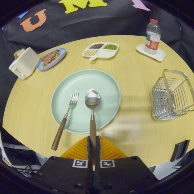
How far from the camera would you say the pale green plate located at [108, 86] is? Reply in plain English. Somewhere near 24.5 centimetres.
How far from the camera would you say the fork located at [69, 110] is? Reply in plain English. Somewhere near 23.9 centimetres.
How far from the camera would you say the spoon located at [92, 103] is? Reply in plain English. Somewhere near 21.1 centimetres.
